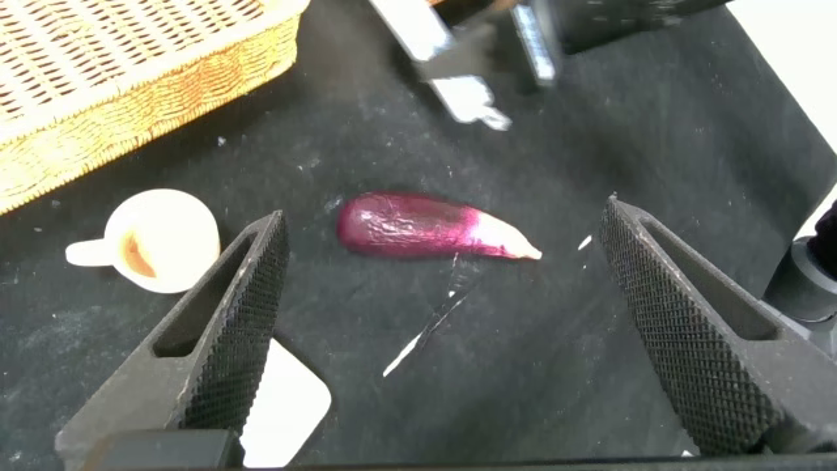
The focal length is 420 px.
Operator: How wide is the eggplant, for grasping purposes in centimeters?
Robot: 4.0 cm
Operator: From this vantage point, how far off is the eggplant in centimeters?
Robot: 30.0 cm
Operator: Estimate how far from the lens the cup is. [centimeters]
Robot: 25.1 cm
